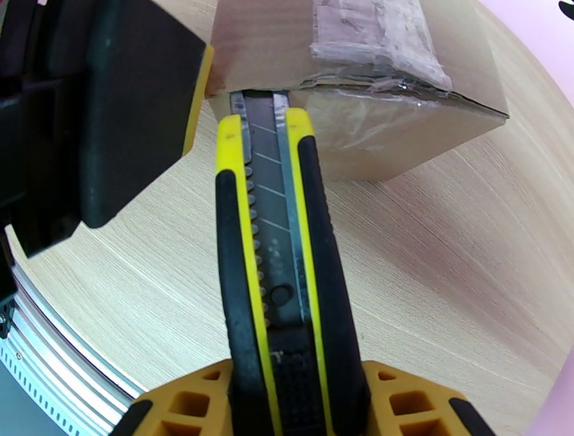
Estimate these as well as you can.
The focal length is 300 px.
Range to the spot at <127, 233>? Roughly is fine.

240 mm

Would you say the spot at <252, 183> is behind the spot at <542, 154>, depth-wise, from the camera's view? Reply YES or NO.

NO

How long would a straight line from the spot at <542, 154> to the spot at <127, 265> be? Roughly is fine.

530 mm

